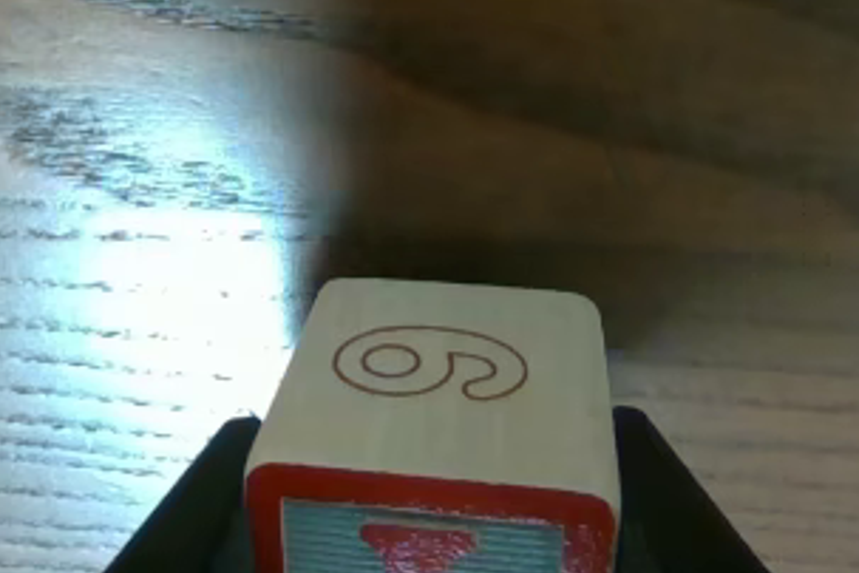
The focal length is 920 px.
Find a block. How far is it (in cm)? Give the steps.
Location: (435, 480)
Edges: (248, 473), (616, 473)
Span in the image = 616 - 248 = 368 px
Real span ≈ 3.0 cm
Depth = focal length · real span / span in the image = 920 · 3.0 / 368 = 7.5 cm
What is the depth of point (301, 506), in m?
0.07
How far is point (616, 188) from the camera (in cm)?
10.1
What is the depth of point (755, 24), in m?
0.09
